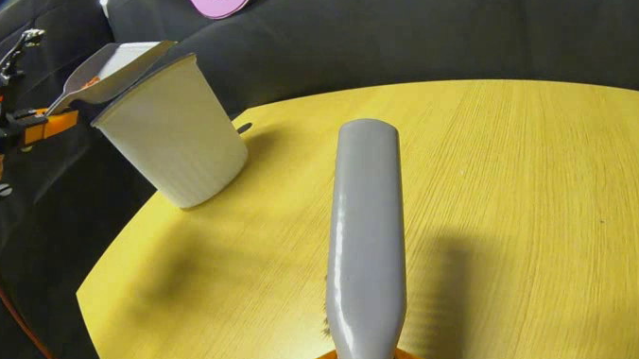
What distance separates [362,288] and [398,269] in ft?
0.052

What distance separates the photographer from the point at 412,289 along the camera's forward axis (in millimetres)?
182

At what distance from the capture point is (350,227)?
0.378ft

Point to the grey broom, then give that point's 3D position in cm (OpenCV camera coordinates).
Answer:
(366,232), at (1.8, 2.3, 11.3)

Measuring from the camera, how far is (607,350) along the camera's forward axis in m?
0.084

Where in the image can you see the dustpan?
[113,68]

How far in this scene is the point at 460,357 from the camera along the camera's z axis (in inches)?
5.12

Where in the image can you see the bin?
(170,128)

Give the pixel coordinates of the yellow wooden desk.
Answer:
(562, 252)

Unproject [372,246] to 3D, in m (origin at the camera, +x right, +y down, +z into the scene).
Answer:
(0.020, 0.028, 0.110)

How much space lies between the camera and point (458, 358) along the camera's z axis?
0.130 m

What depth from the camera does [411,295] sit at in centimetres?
17.8

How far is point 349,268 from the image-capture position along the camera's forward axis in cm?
10.6

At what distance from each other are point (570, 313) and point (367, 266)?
0.460ft

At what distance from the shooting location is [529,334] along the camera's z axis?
0.121m

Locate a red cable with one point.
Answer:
(12,310)

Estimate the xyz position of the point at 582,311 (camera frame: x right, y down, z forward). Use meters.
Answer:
(0.156, 0.084, 0.113)
